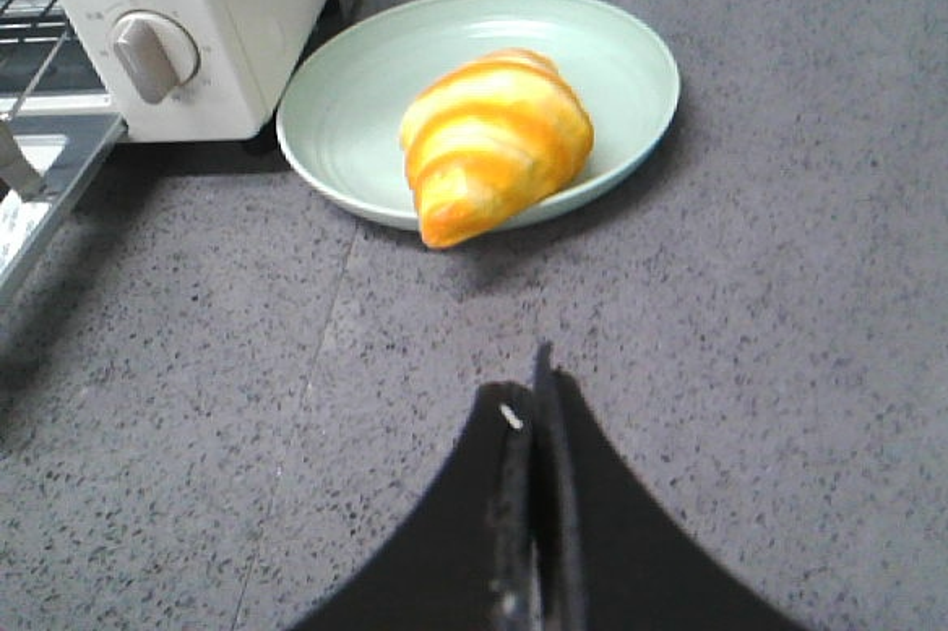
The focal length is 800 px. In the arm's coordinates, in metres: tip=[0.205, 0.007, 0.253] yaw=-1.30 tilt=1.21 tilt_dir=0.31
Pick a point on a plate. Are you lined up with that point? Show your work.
Plate: pixel (617, 54)
Going straight down, the gripper lands: below the image
Error right in the image ≈ 0.037 m
Error up in the image ≈ 0.313 m
Image right, in the arm's axes = (cos(yaw), sin(yaw)) = (cos(-1.30), sin(-1.30)) = (0.267, -0.964)
Image up, in the arm's axes = (-sin(yaw), cos(yaw)) = (0.964, 0.267)
Move = error right × image right + error up × image up = 0.037 × (0.267, -0.964) + 0.313 × (0.964, 0.267) = (0.312, 0.048) m
New position = tip + move = (0.205, 0.007) + (0.312, 0.048) = (0.517, 0.055) m
Length of the move = √(0.312² + 0.048²) = 0.316 m
Lined up (within 0.02 m)? 0.316 ≥ 0.02, so no
